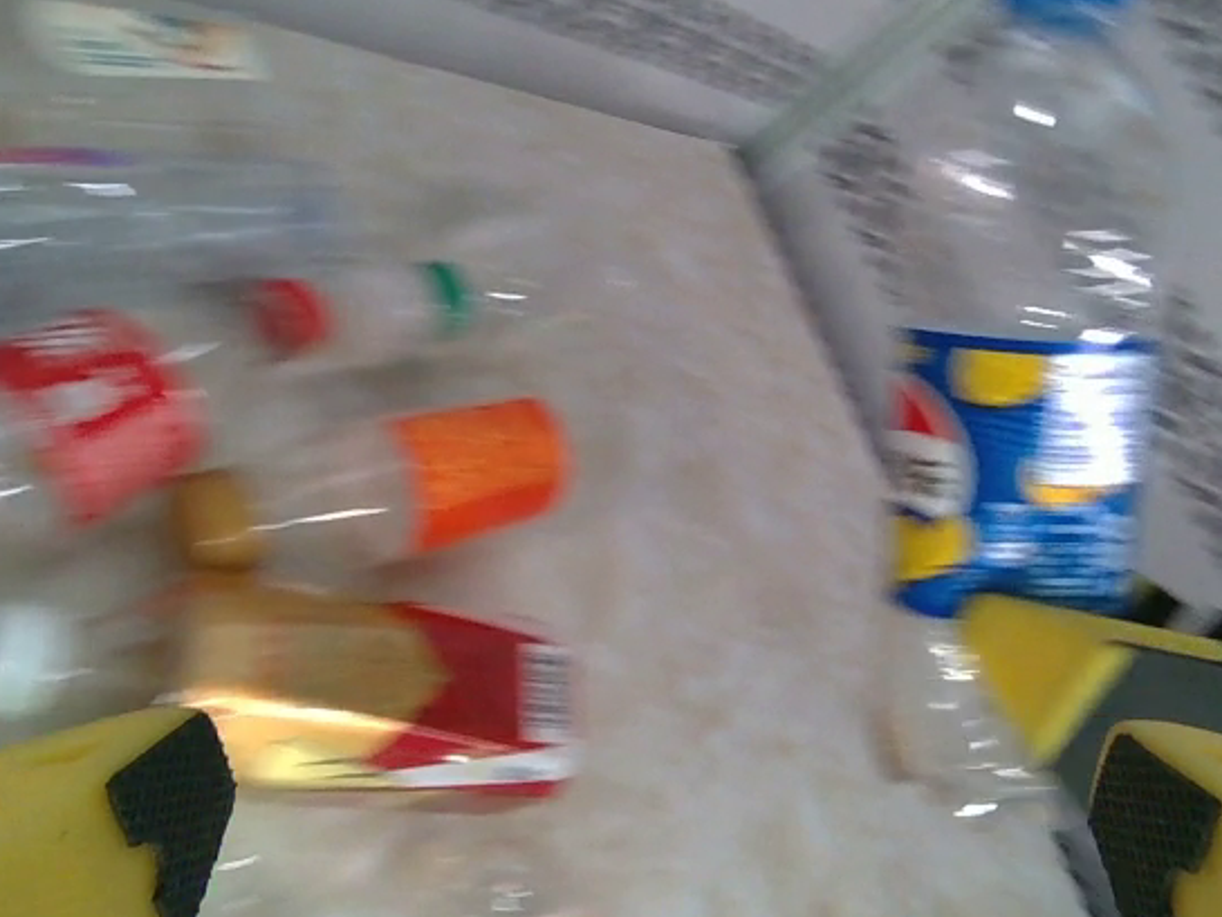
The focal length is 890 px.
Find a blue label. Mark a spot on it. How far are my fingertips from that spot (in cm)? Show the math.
Where the fingertips would meet: pixel (658, 759), depth ≈ 9.4 cm
Blue label: pixel (1016, 436), depth ≈ 22.0 cm
Ahead = object depth - fingertip depth = 22.0 - 9.4 = 12.6 cm
Right of the fingertips ≈ 9.0 cm
Down from the fingertips ≈ -3.5 cm
Distance = sqrt(ahead^2 + right^2 + down^2) = sqrt(12.6^2 + 9.0^2 + (-3.5)^2) = 15.9 cm
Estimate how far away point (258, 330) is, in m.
0.35
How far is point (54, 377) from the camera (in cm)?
25.0
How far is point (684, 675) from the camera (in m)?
0.46
